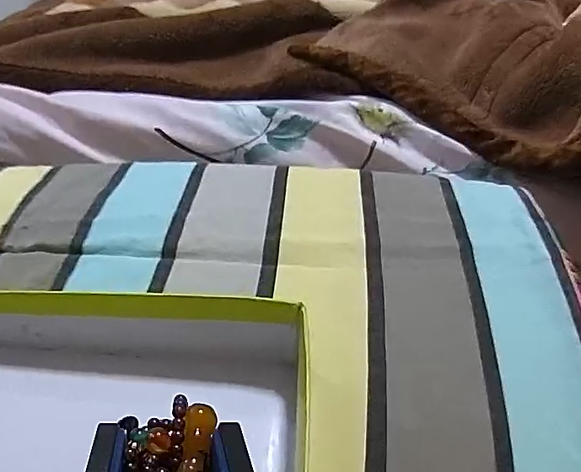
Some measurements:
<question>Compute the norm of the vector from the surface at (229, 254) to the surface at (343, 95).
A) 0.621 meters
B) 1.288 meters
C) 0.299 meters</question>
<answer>C</answer>
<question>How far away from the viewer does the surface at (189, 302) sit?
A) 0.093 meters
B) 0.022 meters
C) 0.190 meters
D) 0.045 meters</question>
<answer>C</answer>
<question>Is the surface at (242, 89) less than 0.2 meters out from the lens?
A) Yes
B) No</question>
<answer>B</answer>
